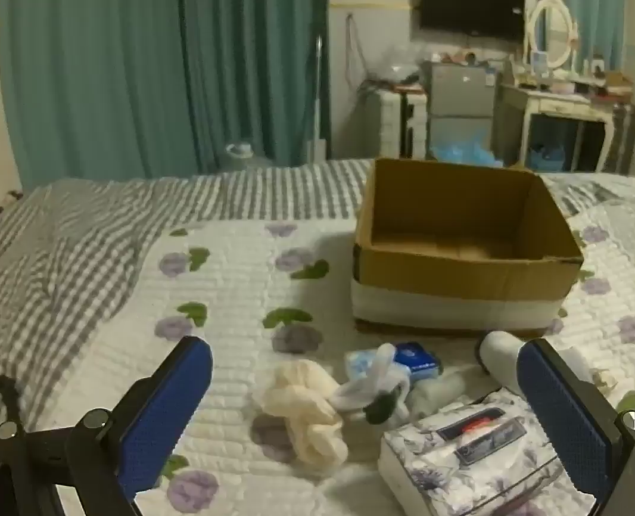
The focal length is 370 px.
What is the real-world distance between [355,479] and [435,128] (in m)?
1.93

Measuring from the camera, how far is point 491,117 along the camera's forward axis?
1839 mm

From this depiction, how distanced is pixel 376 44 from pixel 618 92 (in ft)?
5.42

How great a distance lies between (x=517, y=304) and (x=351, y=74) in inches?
82.87

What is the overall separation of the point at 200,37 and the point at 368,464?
7.770 ft

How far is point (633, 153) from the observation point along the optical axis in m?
1.89

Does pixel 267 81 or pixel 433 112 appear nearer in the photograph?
pixel 433 112

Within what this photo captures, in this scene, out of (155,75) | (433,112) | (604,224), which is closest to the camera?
(604,224)

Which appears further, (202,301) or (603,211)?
(603,211)

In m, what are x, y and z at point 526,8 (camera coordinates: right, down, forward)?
(1.324, -1.637, 1.701)

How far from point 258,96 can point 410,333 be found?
2171 millimetres

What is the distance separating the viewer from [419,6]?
1.79 metres

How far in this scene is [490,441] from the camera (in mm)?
194

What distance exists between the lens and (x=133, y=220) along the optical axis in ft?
1.85

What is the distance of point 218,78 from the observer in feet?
6.82

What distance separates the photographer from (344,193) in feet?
1.92

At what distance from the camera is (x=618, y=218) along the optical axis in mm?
439

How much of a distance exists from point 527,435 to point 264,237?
1.312ft

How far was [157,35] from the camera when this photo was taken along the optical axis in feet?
5.10

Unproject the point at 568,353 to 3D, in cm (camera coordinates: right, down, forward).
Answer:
(19.8, 8.1, 23.9)

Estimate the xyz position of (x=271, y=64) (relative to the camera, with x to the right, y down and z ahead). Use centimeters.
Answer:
(-31.0, -118.7, 204.4)

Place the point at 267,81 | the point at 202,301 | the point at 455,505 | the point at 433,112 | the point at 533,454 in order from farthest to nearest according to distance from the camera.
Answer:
the point at 267,81 > the point at 433,112 > the point at 202,301 > the point at 533,454 > the point at 455,505
